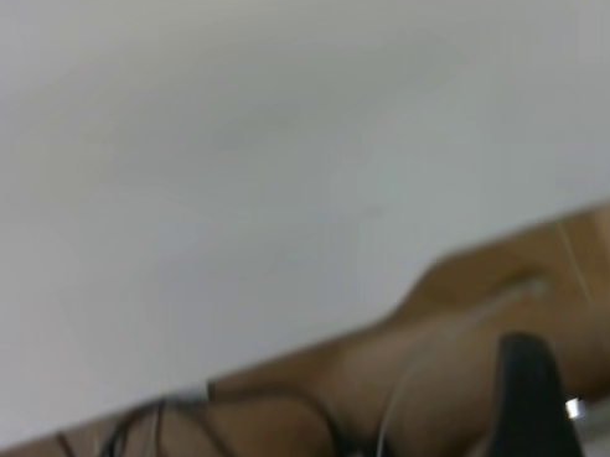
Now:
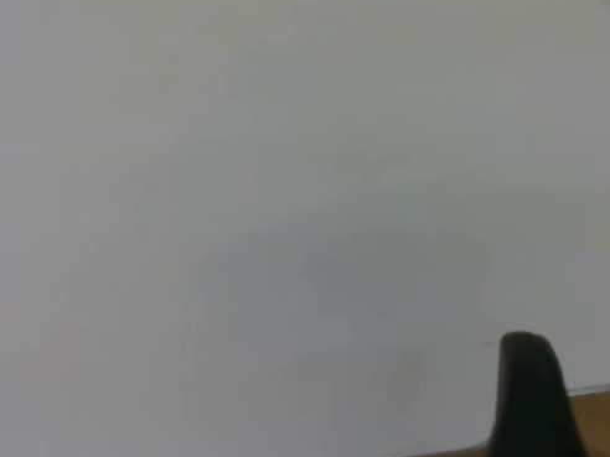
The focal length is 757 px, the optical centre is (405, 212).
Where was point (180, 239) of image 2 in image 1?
[9, 146]
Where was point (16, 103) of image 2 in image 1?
out of view
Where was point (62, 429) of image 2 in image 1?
out of view
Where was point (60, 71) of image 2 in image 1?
out of view
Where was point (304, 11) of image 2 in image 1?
out of view
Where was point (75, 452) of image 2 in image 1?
out of view
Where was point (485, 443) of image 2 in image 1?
on the gripper
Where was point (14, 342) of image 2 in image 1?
out of view
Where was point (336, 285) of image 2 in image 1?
[205, 174]
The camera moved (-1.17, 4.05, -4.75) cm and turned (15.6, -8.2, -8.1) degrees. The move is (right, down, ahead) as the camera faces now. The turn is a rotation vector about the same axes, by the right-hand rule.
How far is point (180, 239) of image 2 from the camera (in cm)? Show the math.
In image 1: (9, 146)
Lens distortion: small
With the camera's turn undone = (9, 146) rotated by (-15.6, 8.2, 8.1) degrees = (135, 306)
Disparity in y = 306 − 239 = 67 px
Pixels from centre = 306 − 212 = 94 px
Depth = (focal length × move down − pixels from centre × move ahead) / disparity = (757 × 4.05 − 94 × (-4.75)) / 67 = (3065.85 − (-446.5)) / 67 = 3512.35 / 67 = 52.4 cm
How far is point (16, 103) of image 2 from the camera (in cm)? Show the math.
In image 1: out of view, so can't triangulate
Estimated depth ≈ 56.4 cm
